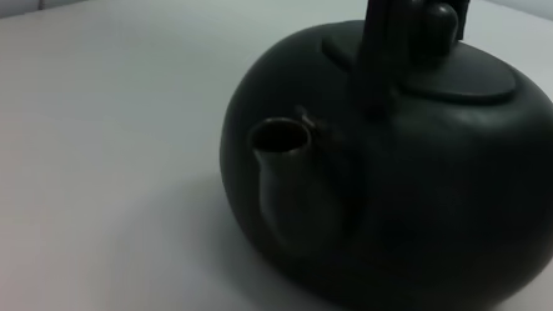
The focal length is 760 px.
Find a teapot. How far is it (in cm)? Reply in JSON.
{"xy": [398, 165], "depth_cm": 24.3}
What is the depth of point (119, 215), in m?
0.31
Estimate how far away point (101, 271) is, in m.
0.28
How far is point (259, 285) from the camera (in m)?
0.28
